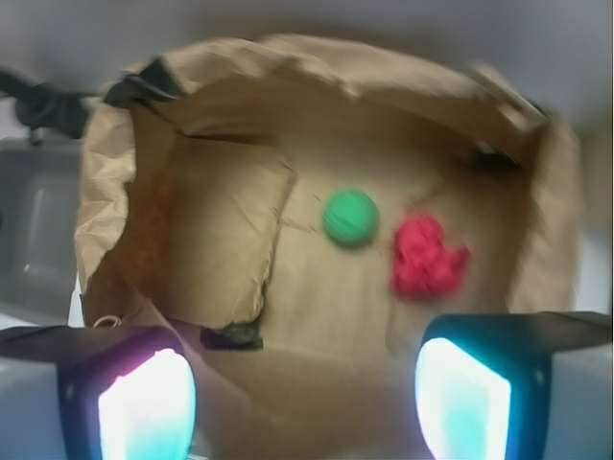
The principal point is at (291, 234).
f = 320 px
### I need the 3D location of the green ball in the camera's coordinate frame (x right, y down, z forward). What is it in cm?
(4.2, -1.3, 22.6)

